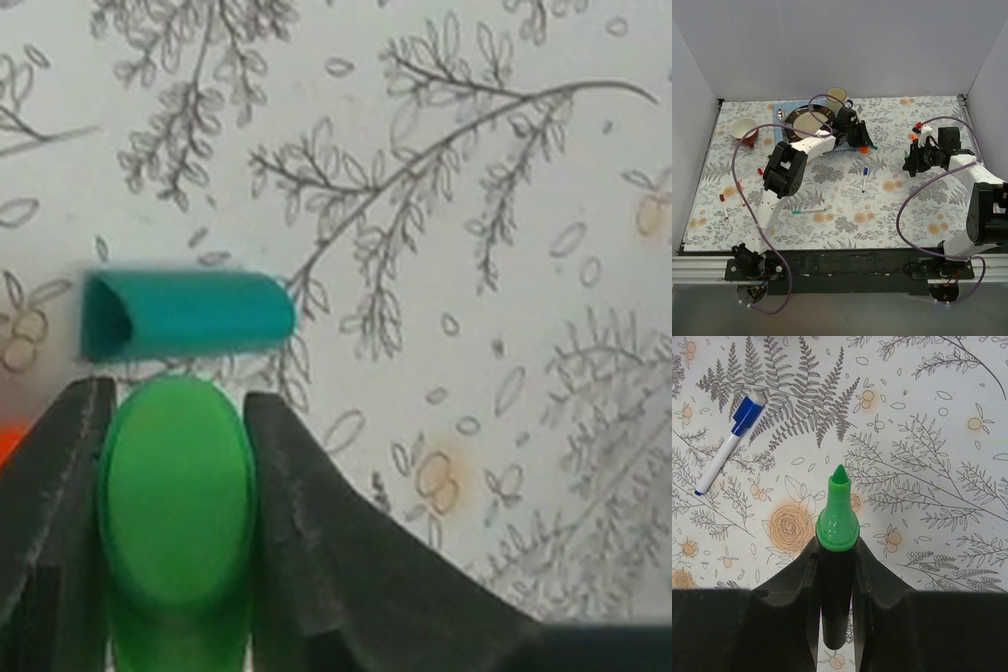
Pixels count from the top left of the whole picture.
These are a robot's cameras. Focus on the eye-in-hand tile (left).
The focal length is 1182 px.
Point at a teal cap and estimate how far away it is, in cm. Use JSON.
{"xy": [190, 313], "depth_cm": 16.5}
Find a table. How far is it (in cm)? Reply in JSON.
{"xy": [514, 529], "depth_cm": 23.3}
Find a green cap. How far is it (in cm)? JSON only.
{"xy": [178, 547], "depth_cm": 11.0}
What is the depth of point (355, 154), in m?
0.190
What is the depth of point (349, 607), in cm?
7.9
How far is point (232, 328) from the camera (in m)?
0.169
